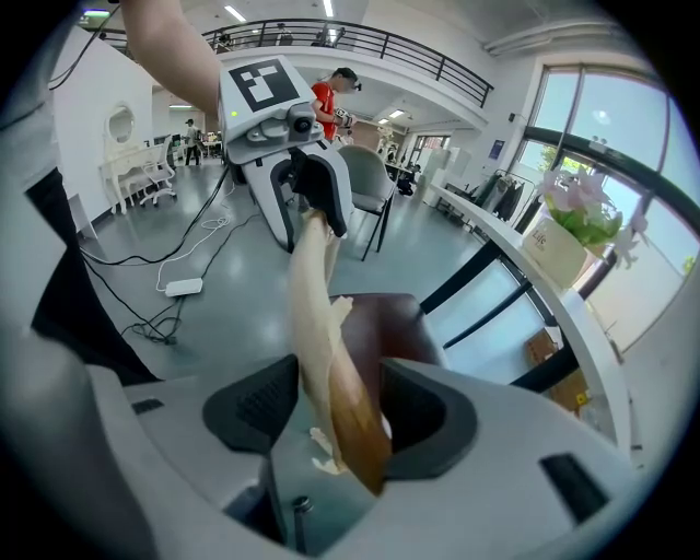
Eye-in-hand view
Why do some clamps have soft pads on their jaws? The soft pads spread the pressure and help keep the clamp from marking the workpiece.
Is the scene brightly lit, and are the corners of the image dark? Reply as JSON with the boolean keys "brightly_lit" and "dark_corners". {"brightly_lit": true, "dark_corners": true}
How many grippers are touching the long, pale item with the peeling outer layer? Two grippers are touching it.
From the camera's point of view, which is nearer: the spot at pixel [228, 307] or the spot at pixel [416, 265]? The spot at pixel [228, 307].
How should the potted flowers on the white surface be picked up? Grip the pot by its sides and keep it upright, without squeezing the petals or leaves.
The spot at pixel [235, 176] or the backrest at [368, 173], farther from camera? The backrest at [368, 173].
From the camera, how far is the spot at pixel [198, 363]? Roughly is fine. About 556 millimetres.
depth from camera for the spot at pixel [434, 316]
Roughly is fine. About 1107 millimetres.
